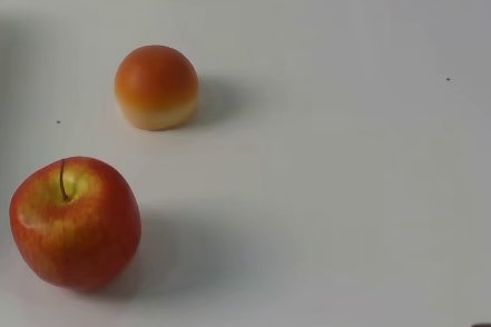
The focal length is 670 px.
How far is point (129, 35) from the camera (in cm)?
61.6
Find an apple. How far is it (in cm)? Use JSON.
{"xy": [74, 211], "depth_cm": 39.0}
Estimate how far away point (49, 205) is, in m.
0.400
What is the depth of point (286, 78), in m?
0.559
